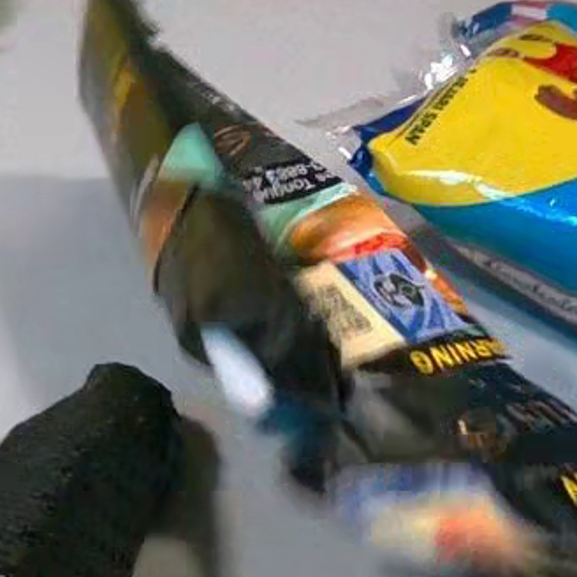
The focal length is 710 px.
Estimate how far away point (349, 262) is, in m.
0.094
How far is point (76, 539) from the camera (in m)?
0.070
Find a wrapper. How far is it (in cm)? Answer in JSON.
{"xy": [338, 368], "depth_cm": 8.5}
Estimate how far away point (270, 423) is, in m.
0.087
